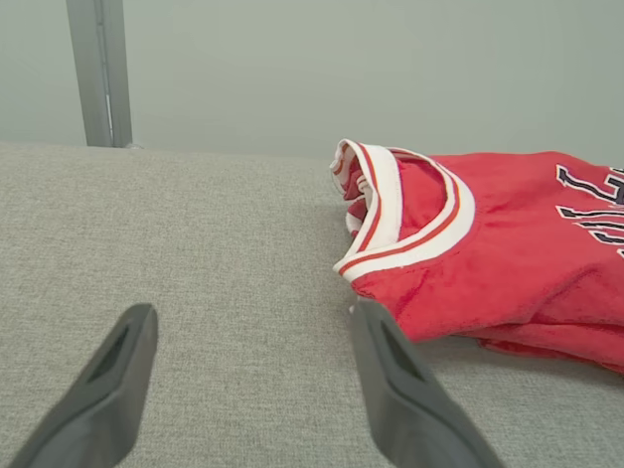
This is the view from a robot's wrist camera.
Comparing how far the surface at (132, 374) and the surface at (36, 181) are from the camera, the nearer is the surface at (132, 374).
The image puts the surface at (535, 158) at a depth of 34.4 centimetres.
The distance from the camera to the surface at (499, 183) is 31.5 centimetres.
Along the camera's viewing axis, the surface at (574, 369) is 27.6 centimetres out.
